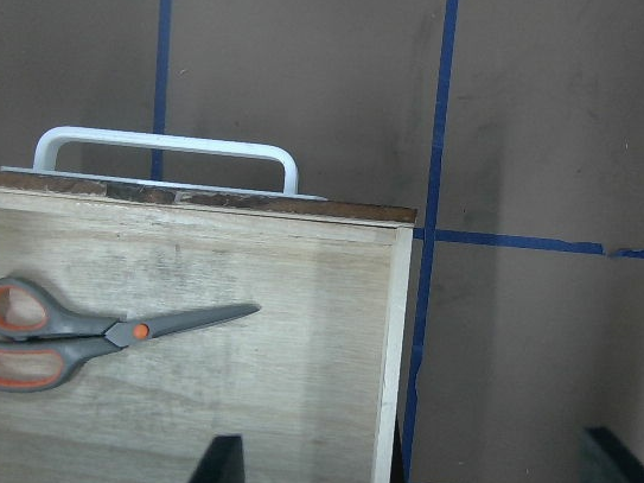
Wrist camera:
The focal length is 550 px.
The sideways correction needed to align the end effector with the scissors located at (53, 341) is 22 centimeters left.
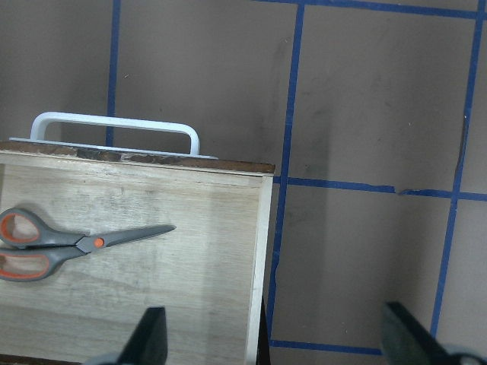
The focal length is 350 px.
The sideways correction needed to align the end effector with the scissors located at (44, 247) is 23 centimeters left.
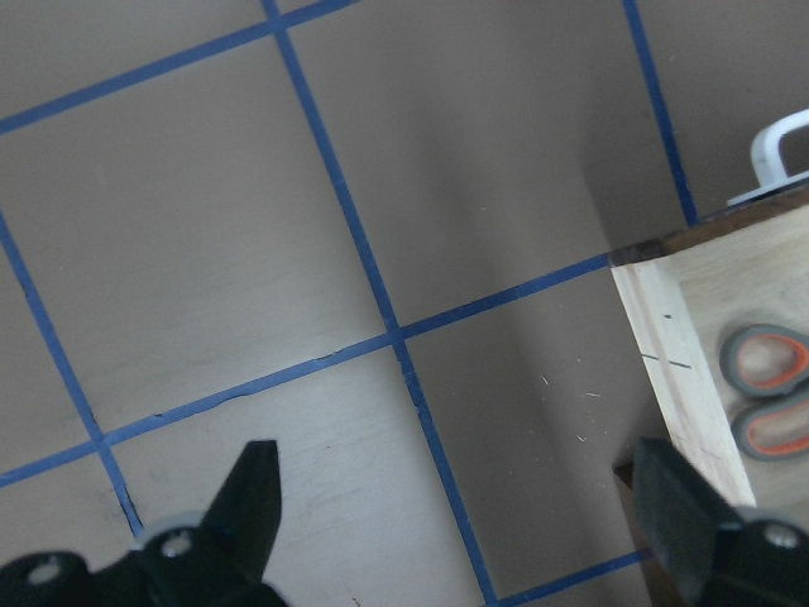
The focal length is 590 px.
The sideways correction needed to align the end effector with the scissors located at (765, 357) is 18 centimeters right.
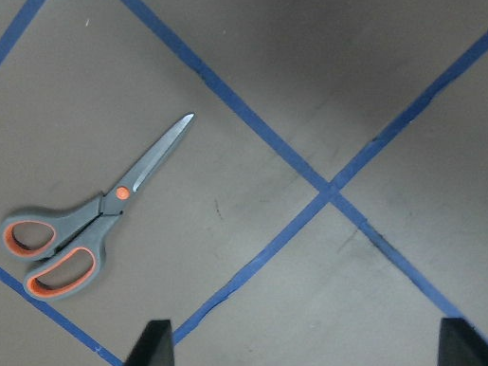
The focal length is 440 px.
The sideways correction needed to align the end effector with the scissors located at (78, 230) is 17 centimeters left.
